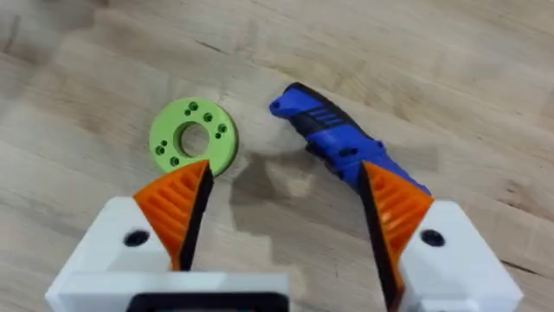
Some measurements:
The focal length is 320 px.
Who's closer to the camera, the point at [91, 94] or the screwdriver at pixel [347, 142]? The screwdriver at pixel [347, 142] sits closer.
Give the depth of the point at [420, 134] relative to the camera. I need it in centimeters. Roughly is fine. 34 cm, roughly.
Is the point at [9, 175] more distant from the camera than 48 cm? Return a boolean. False
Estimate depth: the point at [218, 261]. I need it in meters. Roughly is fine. About 0.34 m from the camera.
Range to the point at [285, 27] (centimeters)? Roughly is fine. The point at [285, 27] sits about 35 cm away.
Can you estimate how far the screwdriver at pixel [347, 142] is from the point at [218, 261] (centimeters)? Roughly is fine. Roughly 18 cm in a straight line.
